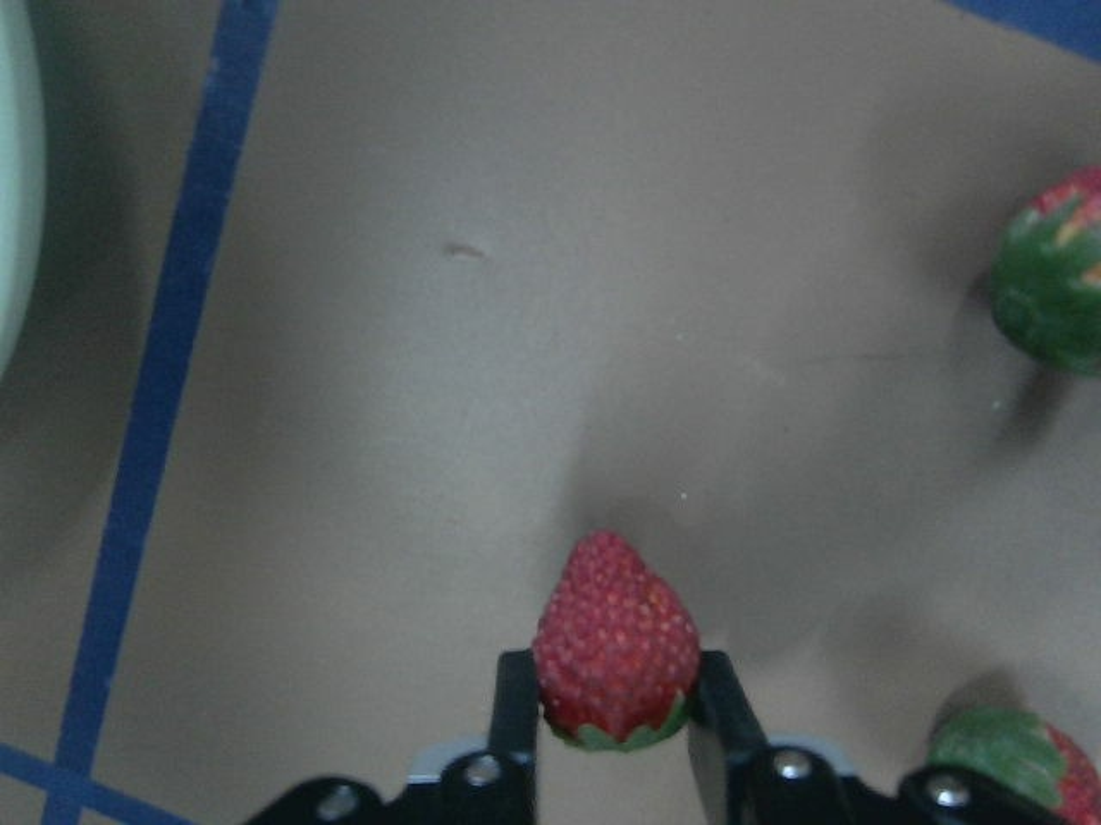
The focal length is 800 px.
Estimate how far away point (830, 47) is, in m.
0.131
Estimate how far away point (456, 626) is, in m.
0.172
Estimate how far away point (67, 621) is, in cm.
18.3
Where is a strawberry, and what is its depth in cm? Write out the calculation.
Position in the image: (616, 640)
Edges: (590, 748), (641, 559)
Size in the image = sqrt((641 - 590)^2 + (748 - 559)^2) = 196 px
Real size ≈ 3.5 cm
Distance = focal length * real size / size in the image = 800 * 3.5 / 196 = 14.3 cm
